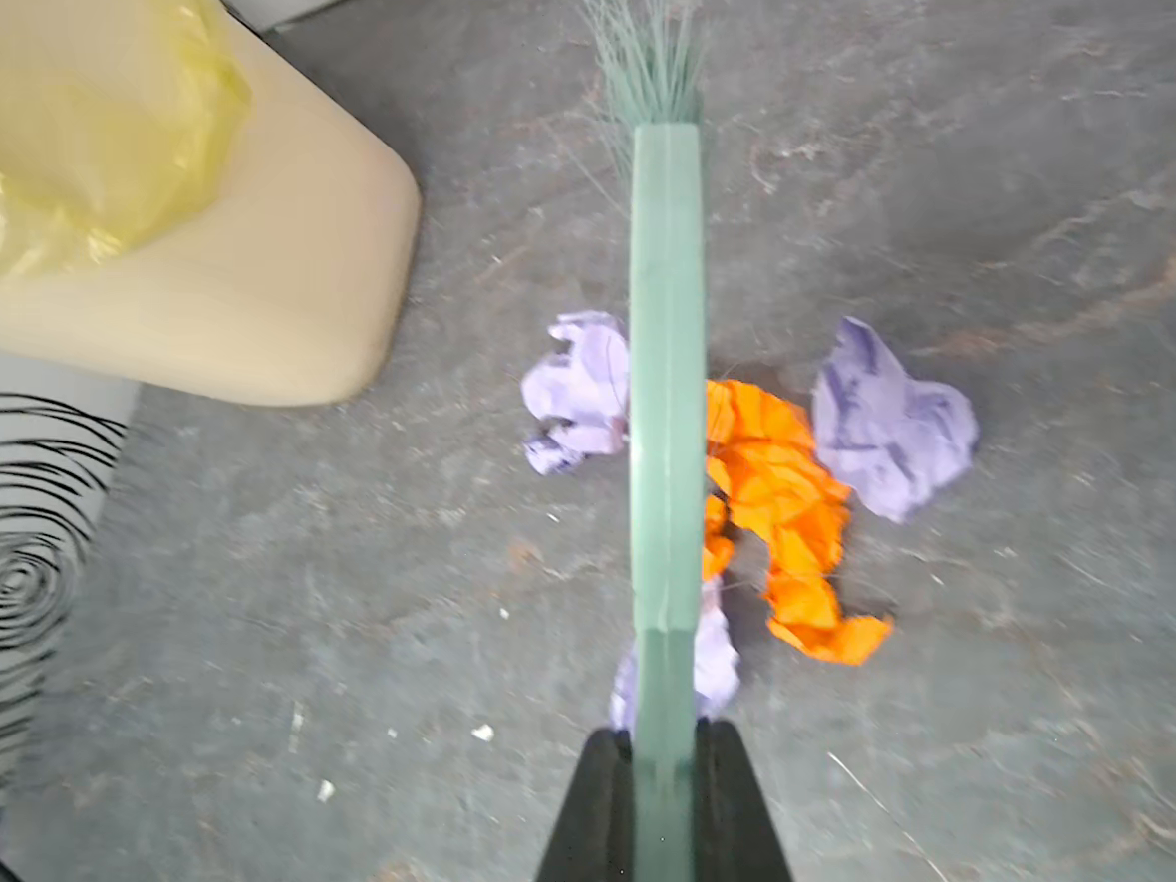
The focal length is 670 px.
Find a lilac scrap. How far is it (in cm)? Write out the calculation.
Position in the image: (895, 432)
Edges: (842, 481), (914, 381)
Span in the image = √((914 - 842)² + (481 - 381)²) = 123 px
Physical span ≈ 4.9 cm
Depth = focal length × physical span / span in the image = 670 × 4.9 / 123 = 26.7 cm
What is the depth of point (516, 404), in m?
0.388
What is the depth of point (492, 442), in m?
0.388
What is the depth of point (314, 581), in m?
0.428
